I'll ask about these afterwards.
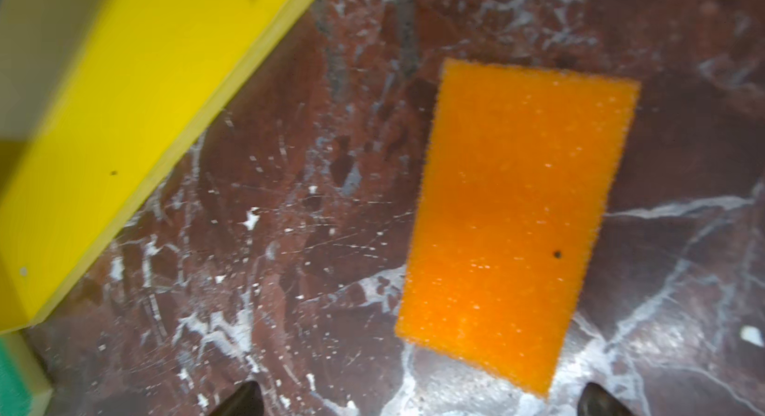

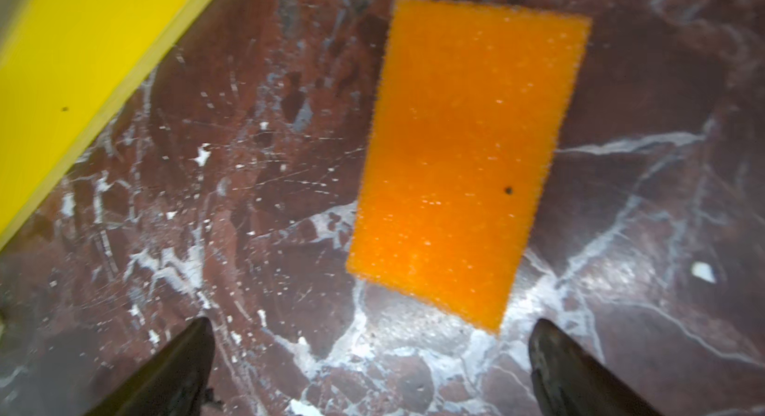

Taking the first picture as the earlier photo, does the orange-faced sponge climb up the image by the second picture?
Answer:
yes
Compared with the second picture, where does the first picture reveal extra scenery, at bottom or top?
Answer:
top
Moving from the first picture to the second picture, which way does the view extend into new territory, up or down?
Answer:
down
